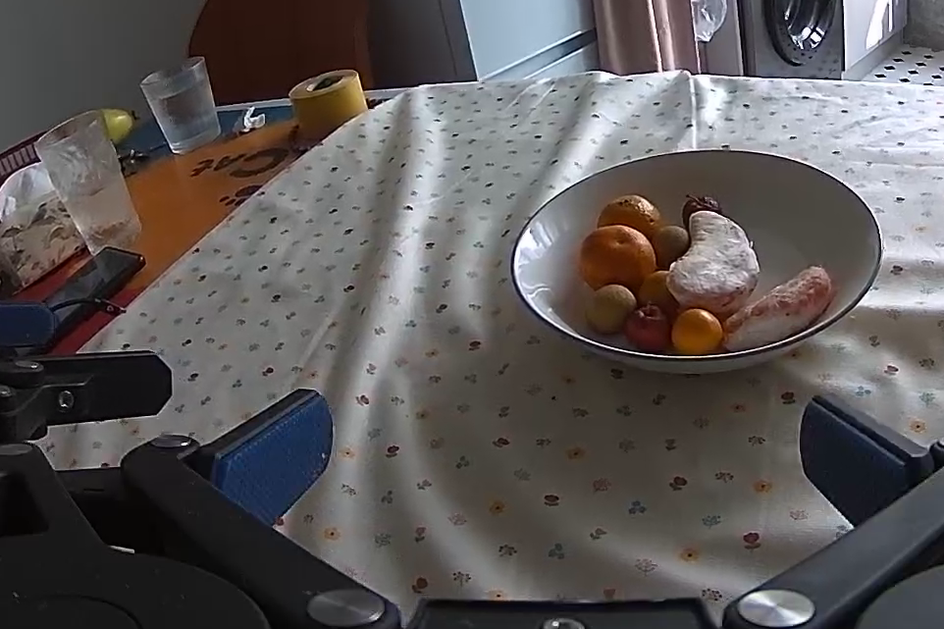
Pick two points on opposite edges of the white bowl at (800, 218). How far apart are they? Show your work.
Actual size ≈ 20.4 cm
Edges: (510, 262), (879, 262)
Size in pixels = 879 − 510 = 369 px
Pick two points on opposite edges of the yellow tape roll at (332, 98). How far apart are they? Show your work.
Actual size ≈ 8.1 cm
Edges: (294, 117), (364, 91)
Size in pixels = √((364 − 294)² + (117 − 91)²) = 75 px
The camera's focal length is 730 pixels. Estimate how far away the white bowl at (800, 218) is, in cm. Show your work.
Depth = focal length × actual size ÷ size in pixels = 730 × 20.4 ÷ 369 = 40.4 cm
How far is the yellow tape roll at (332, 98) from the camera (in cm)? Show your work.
Depth = focal length × actual size ÷ size in pixels = 730 × 8.1 ÷ 75 = 78.8 cm
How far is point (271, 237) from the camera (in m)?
0.569
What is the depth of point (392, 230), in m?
0.525
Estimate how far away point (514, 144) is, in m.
0.645
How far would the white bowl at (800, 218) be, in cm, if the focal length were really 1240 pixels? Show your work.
Depth = focal length × actual size ÷ size in pixels = 1240 × 20.4 ÷ 369 = 68.6 cm
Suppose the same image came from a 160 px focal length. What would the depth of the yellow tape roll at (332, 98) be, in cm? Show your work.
Depth = focal length × actual size ÷ size in pixels = 160 × 8.1 ÷ 75 = 17.3 cm
